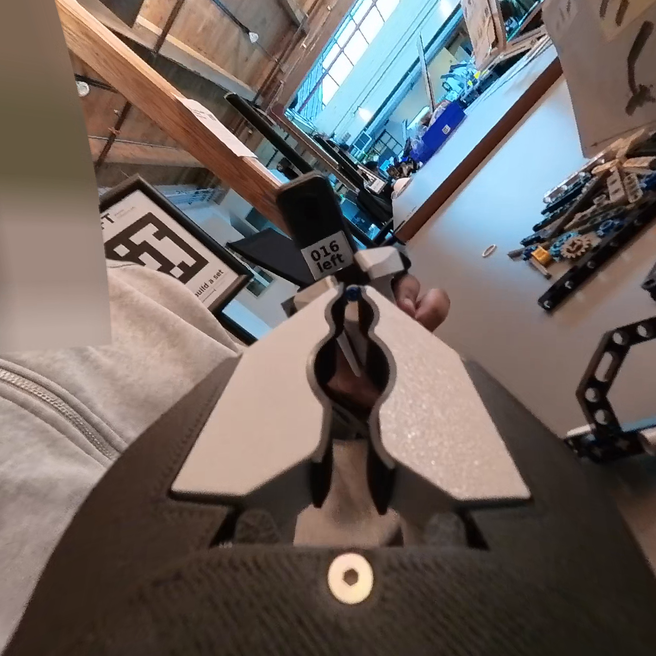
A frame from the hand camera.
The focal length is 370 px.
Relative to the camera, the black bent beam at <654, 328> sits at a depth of 0.12 m.
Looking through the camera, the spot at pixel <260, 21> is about 4.81 m away.
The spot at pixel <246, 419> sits 0.08 m from the camera.
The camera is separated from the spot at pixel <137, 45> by 3.39 m.
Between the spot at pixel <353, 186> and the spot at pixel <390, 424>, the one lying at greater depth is the spot at pixel <353, 186>.
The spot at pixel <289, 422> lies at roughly 0.08 m from the camera.
